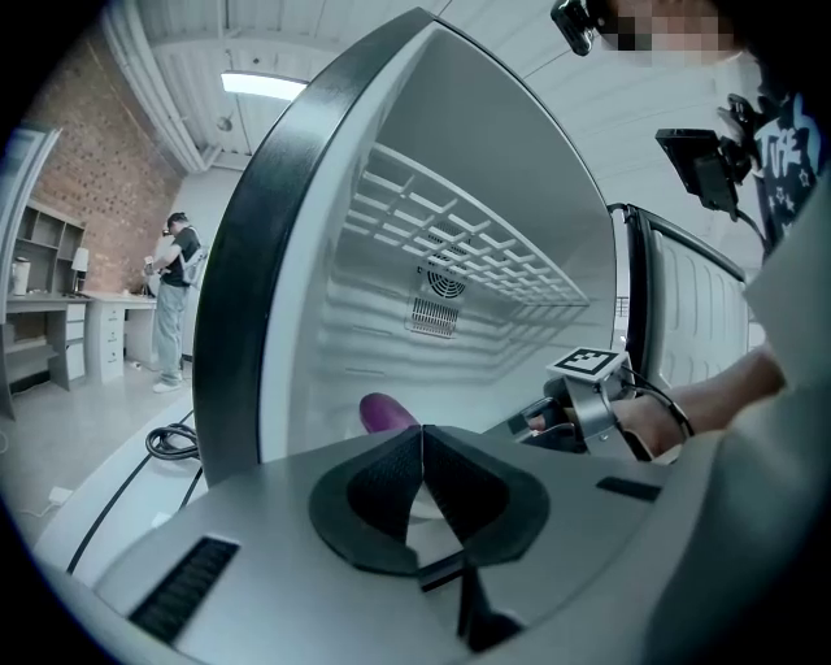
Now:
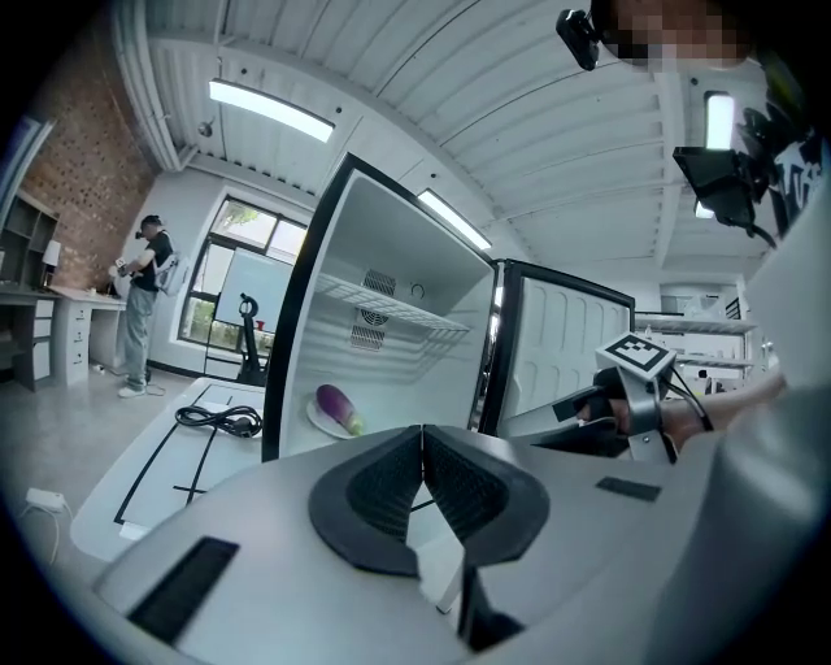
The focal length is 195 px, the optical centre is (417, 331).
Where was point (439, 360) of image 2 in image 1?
[537, 350]
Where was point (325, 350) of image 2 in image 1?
[373, 336]
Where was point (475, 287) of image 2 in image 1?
[588, 243]
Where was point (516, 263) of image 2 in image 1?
[639, 210]
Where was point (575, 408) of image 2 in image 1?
moved
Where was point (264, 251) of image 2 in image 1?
hidden
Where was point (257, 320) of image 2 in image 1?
hidden
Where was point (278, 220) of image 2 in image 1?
hidden
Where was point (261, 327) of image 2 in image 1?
hidden
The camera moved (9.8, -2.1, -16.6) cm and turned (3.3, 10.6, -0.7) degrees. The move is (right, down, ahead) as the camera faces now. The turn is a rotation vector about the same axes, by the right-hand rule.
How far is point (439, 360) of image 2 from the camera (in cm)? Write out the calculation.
Same point in image 1: (537, 350)
Lens distortion: too large to triangulate
Depth by eye ≈ 53.2 cm
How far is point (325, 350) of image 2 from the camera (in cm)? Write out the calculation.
Same point in image 1: (373, 336)
Lens distortion: small
Corrected for the turn = (373, 336) rotated by (-3.3, -10.6, 0.7) degrees = (333, 347)
Shift in x = 333 - 325 = 8 px, too small to triangulate
Depth by eye ≈ 42.3 cm
